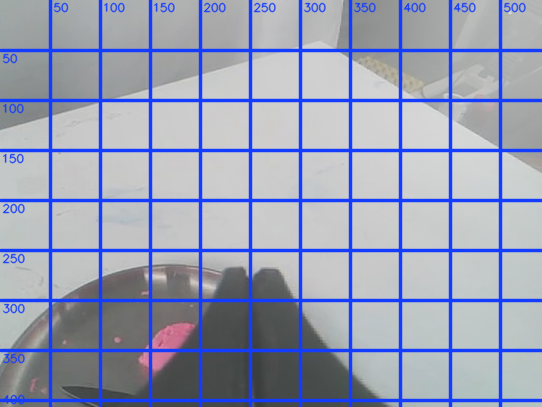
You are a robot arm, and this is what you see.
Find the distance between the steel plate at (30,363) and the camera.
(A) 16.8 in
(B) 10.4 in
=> (A) 16.8 in
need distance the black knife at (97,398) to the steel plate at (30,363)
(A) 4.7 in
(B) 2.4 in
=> (B) 2.4 in
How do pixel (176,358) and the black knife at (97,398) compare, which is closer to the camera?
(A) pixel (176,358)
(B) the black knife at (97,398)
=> (A) pixel (176,358)
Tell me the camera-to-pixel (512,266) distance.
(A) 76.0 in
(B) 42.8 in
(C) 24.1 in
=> (C) 24.1 in
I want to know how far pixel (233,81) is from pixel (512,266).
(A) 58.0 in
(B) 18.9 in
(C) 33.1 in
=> (B) 18.9 in
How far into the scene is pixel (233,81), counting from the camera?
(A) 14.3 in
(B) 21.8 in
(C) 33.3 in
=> (C) 33.3 in
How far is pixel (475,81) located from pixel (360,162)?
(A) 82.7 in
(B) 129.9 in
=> (A) 82.7 in
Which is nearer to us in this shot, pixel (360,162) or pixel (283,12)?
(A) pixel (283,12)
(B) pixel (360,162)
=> (B) pixel (360,162)
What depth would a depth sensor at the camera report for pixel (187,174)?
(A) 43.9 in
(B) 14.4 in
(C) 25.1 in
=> (C) 25.1 in
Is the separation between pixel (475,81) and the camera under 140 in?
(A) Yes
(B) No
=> (A) Yes
